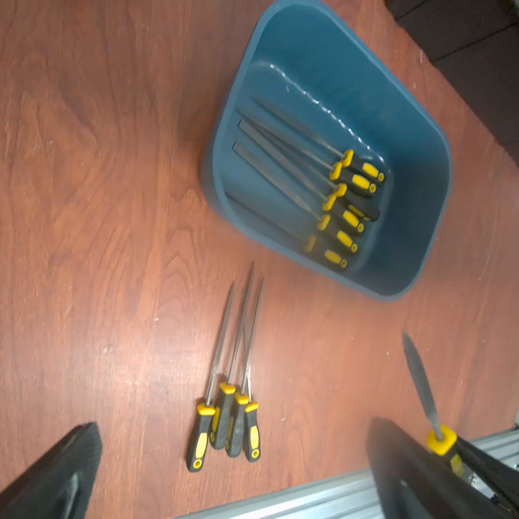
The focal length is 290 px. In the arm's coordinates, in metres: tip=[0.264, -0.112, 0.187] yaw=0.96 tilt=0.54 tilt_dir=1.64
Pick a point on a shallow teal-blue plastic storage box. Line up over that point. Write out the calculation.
Shallow teal-blue plastic storage box: at (307, 67)
Spot straight below the gripper: (150, 297)
Offset right in the image ≈ 0.137 m
Offset up in the image ≈ 0.188 m
Image right, in the arm's axes = (cos(yaw), sin(yaw)) = (cos(0.96), sin(0.96)) = (0.574, 0.819)
Image up, in the arm's axes = (-sin(yaw), cos(yaw)) = (-0.819, 0.574)
Move = offset right × image right + offset up × image up = 0.137 × (0.574, 0.819) + 0.188 × (-0.819, 0.574) = (-0.075, 0.220) m
Target = tip + move = (0.264, -0.112) + (-0.075, 0.220) = (0.189, 0.108) m
Length of the move = √((-0.075)² + 0.220²) = 0.232 m
Lined up before moving (within 0.02 m)? 0.232 ≥ 0.02, so no
